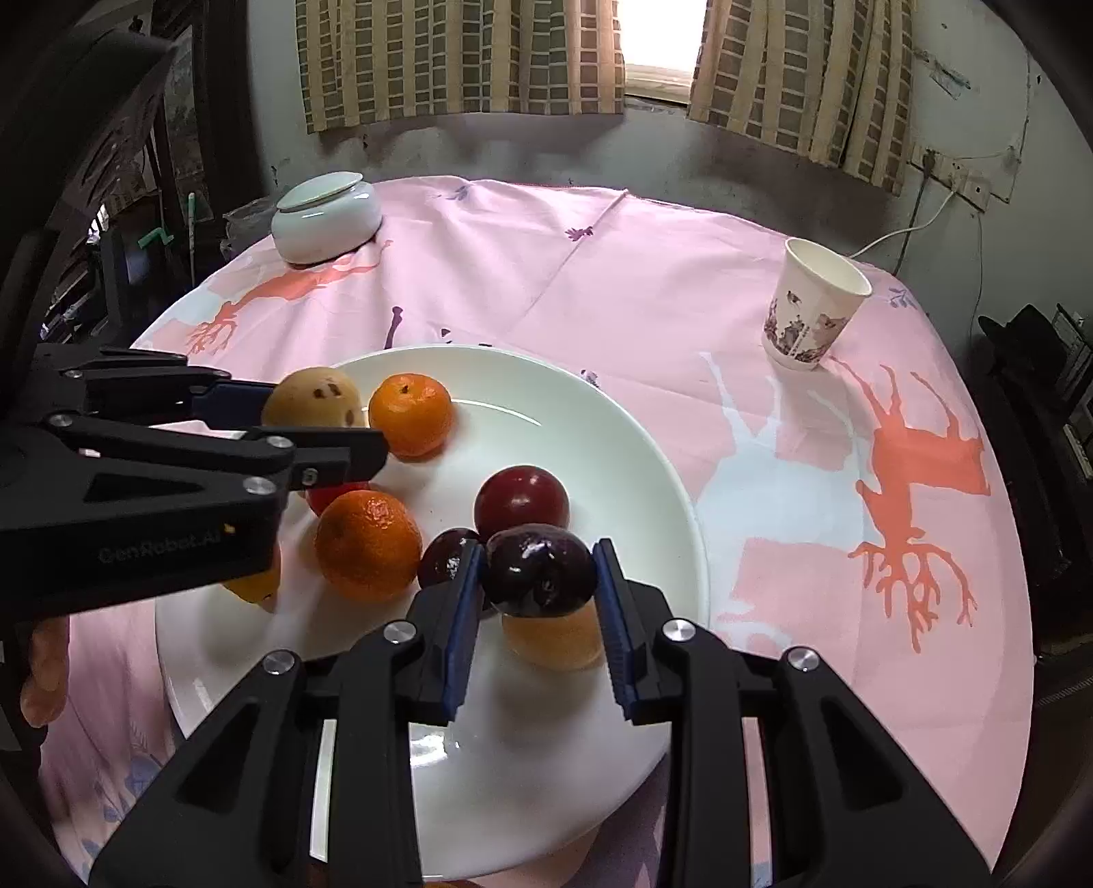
Q: Should a centred tool travel away from or towards the left side of the frame to grab the paper cup?
A: Away from
Q: When grasped by the same hand, would the dark plum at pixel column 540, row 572 stick out less far from the fingers than the paper cup?
A: Yes
Q: If a ripple spread out evenly in all directions from the camera, which object would it pass second, the paper cup or the dark plum?
A: The paper cup
Q: Measuring distance in pixels from the image's bottom edge, which of the dark plum or the paper cup is closer?
A: The dark plum
Q: A list of the two items meant to run from right to left was accidentally written left to right. Which item heads that mistaken list, the dark plum or the paper cup?
A: The dark plum
Q: Should I tell someone to clear more table space for the dark plum than for the paper cup?
A: No
